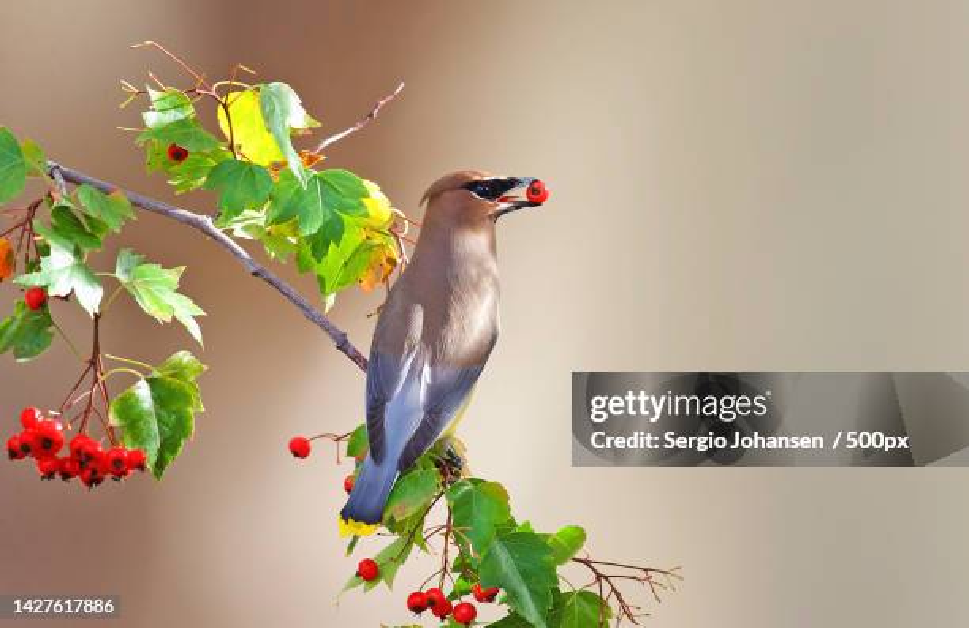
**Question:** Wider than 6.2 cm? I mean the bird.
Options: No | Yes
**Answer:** No

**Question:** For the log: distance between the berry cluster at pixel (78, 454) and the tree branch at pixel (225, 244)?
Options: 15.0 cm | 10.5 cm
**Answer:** 10.5 cm

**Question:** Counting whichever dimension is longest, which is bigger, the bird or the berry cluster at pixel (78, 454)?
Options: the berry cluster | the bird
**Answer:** the bird

